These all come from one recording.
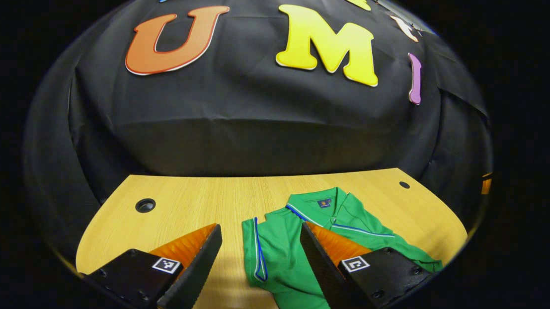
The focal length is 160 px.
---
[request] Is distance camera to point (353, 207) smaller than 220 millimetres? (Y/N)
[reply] N
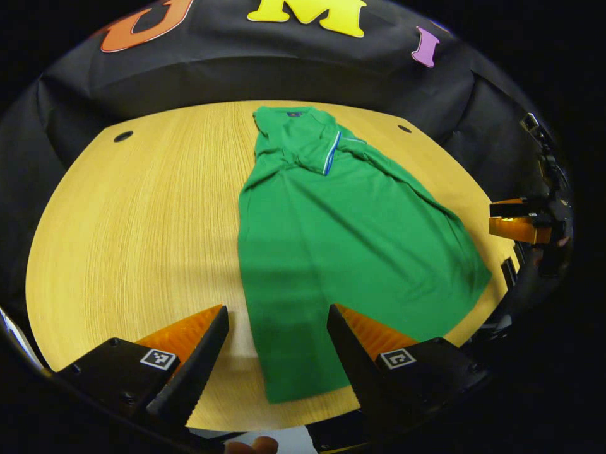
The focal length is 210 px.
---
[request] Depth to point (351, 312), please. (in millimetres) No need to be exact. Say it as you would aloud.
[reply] one hundred thirty millimetres
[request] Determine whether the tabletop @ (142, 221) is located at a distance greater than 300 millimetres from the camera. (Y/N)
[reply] N
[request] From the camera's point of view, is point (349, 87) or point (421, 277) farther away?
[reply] point (349, 87)
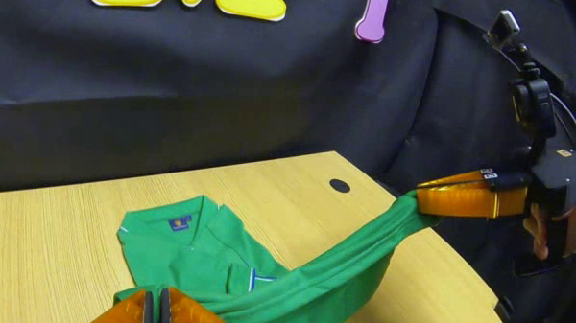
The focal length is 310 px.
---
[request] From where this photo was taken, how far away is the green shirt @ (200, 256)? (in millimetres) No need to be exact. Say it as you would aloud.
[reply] three hundred ninety-one millimetres
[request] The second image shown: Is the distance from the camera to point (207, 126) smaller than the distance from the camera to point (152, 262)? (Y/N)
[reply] N
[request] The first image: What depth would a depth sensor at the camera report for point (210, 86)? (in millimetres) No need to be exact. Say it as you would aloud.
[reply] three hundred fourteen millimetres
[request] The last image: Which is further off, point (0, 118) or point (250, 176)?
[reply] point (250, 176)
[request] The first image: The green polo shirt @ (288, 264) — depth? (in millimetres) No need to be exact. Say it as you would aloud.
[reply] one hundred eighty-six millimetres
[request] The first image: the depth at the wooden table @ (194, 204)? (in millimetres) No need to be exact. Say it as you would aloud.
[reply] two hundred ninety-eight millimetres
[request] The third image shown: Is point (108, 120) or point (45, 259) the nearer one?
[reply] point (45, 259)
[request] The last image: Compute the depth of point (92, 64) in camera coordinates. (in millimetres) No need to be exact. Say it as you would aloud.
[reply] three hundred fifty-one millimetres
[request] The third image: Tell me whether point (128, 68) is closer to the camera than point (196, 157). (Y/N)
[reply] Y
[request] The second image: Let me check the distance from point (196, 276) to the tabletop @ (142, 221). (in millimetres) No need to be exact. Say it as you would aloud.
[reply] one hundred nine millimetres
